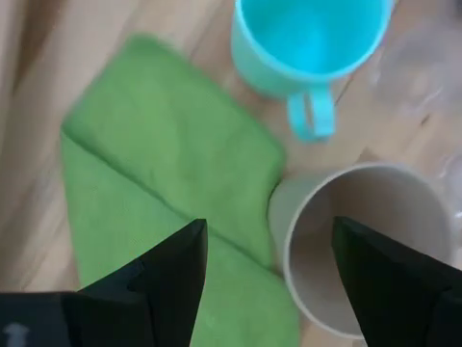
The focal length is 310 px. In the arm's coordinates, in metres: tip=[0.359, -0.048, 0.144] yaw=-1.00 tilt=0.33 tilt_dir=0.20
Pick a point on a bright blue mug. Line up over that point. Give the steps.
Bright blue mug: at (304, 40)
Spot straight below the gripper: (231, 192)
Error right in the image: about 0.057 m
Error up in the image: about 0.120 m
Image right, in the arm's axes = (cos(yaw), sin(yaw)) = (cos(-1.00), sin(-1.00)) = (0.540, -0.841)
Image up, in the arm's axes = (-sin(yaw), cos(yaw)) = (0.841, 0.540)
Move = error right * image right + error up * image up = 0.057 * (0.540, -0.841) + 0.120 * (0.841, 0.540) = (0.132, 0.017) m
Goal = tip + move = (0.359, -0.048) + (0.132, 0.017) = (0.491, -0.031) m
Distance to move = sqrt(0.132^2 + 0.017^2) = 0.133 m
Lined up already (within 0.02 m)? 0.133 >= 0.02, so no
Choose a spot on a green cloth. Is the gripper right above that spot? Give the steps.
Green cloth: at (161, 183)
Spot straight below the gripper: (231, 192)
Error right in the image: about -0.056 m
Error up in the image: about 0.007 m
Image right, in the arm's axes = (cos(yaw), sin(yaw)) = (cos(-1.00), sin(-1.00)) = (0.540, -0.841)
Image up, in the arm's axes = (-sin(yaw), cos(yaw)) = (0.841, 0.540)
Move = error right * image right + error up * image up = -0.056 * (0.540, -0.841) + 0.007 * (0.841, 0.540) = (-0.024, 0.051) m
Goal = tip + move = (0.359, -0.048) + (-0.024, 0.051) = (0.335, 0.003) m
Distance to move = sqrt((-0.024)^2 + 0.051^2) = 0.056 m
Lined up (within 0.02 m)? 0.056 >= 0.02, so no
